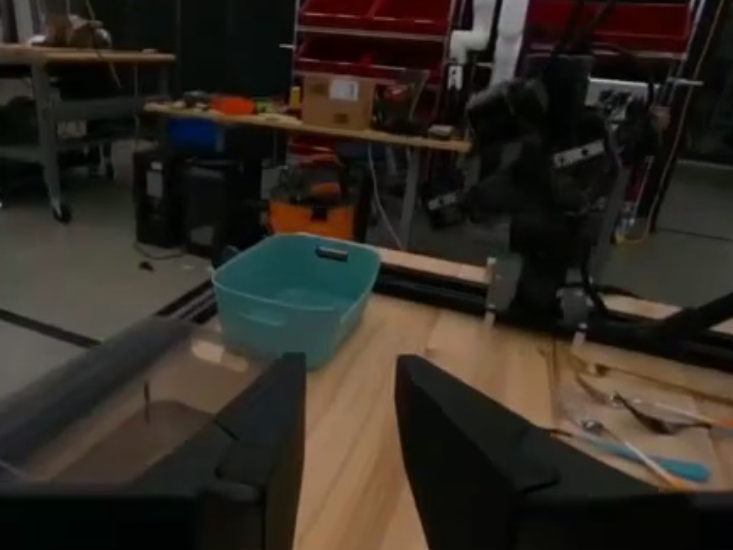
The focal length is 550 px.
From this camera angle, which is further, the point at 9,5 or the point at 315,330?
the point at 9,5

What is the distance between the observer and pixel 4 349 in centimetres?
196.2

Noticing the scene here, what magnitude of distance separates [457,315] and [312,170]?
2.29 metres

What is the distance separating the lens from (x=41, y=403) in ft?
1.36

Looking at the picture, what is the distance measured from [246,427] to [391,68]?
3655 mm

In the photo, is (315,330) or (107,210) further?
(107,210)

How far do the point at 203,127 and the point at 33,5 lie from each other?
188.4cm

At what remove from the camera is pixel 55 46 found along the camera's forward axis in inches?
133.05

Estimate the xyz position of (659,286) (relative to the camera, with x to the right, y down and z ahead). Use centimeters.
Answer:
(163.3, 7.0, 324.9)

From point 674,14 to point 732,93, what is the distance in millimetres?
2260

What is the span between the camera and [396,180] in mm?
3348

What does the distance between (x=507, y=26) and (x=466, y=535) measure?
2717mm

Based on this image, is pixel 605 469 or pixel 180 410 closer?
pixel 605 469

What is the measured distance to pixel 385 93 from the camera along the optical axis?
288.7 cm

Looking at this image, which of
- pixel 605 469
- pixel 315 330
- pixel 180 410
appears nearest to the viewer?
pixel 605 469

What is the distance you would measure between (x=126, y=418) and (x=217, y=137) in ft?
9.73

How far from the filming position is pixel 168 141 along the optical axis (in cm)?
326.5

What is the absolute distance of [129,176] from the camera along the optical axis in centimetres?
437.1

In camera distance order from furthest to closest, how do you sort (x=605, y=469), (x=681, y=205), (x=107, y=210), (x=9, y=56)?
(x=681, y=205) → (x=107, y=210) → (x=9, y=56) → (x=605, y=469)

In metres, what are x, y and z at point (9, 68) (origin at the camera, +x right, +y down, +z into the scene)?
(-2.317, -1.345, 3.341)

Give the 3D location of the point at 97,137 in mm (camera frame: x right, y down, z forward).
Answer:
(-1863, -951, 3630)

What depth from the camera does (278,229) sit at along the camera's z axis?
2.83 metres

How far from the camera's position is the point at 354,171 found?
2.99 m
